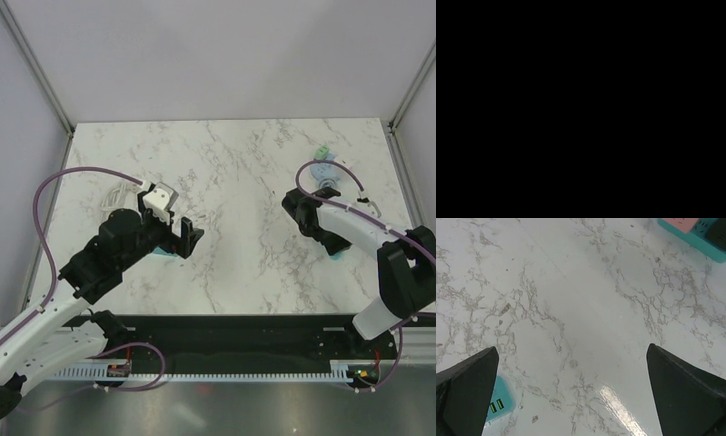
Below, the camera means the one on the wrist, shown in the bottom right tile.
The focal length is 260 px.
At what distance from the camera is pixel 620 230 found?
483mm

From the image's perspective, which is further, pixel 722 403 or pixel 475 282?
pixel 475 282

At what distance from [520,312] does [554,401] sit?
0.144 meters

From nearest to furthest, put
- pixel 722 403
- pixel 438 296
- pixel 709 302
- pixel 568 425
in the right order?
pixel 722 403, pixel 568 425, pixel 438 296, pixel 709 302

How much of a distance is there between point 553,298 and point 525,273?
6.5 centimetres

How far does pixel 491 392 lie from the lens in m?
0.139

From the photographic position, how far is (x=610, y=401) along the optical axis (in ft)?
1.227

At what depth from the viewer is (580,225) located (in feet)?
1.559

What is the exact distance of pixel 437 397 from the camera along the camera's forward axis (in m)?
0.087

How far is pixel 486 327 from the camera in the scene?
38.7cm

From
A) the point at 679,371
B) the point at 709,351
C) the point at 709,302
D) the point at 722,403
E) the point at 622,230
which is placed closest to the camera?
the point at 722,403

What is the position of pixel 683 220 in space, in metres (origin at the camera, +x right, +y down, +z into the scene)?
(0.176, -0.181, 0.441)

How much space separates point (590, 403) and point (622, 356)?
8.6 centimetres

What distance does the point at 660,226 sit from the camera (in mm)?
498

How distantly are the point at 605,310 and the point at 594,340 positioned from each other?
2.15 inches

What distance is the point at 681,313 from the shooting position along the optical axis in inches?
17.28

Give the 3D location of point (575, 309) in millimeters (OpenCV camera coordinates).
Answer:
(-9, -27, 415)

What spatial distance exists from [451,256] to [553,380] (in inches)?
10.36

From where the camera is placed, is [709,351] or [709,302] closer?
[709,351]

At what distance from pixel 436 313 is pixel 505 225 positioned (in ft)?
0.637

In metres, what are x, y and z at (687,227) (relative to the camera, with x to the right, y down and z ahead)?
(0.184, -0.172, 0.448)

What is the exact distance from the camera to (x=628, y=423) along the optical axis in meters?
0.367

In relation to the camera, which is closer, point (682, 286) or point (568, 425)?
point (568, 425)
